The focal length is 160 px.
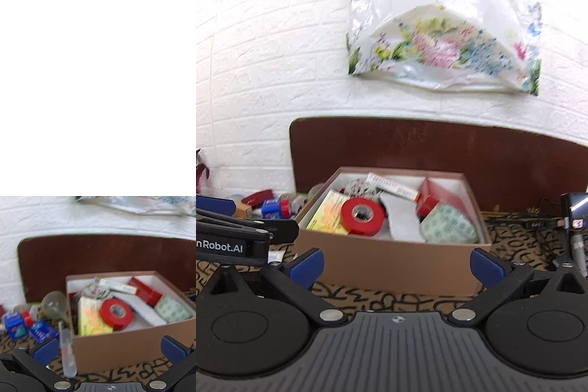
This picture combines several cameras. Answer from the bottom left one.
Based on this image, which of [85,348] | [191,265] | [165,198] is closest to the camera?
[85,348]

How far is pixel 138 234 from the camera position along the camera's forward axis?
50.2 cm

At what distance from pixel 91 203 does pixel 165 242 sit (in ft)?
0.922

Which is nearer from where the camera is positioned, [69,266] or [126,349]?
[126,349]

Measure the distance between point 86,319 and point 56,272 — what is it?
218 mm

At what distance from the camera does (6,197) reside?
346 millimetres

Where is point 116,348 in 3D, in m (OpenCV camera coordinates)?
(0.034, 0.103, 0.292)

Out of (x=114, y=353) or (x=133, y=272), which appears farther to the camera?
(x=133, y=272)

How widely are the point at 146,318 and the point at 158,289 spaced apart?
0.208 meters

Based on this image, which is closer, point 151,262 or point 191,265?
point 151,262

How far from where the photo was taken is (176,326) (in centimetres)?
30.1

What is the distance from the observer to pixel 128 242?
19.00 inches

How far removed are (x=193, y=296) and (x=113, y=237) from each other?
1.338ft

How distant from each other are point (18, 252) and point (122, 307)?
328mm

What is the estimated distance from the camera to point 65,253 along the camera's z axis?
1.496 ft

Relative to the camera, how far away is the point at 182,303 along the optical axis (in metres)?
0.402

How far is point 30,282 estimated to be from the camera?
466 mm

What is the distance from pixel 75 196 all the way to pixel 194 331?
45.5cm

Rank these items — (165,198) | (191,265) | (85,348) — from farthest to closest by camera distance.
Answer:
(191,265) > (165,198) > (85,348)

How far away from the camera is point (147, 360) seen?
342 millimetres

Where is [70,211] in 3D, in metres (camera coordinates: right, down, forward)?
(-0.083, -0.236, 0.419)

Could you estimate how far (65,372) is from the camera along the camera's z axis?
30.3cm

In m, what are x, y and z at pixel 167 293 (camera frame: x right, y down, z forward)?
(0.213, -0.002, 0.471)
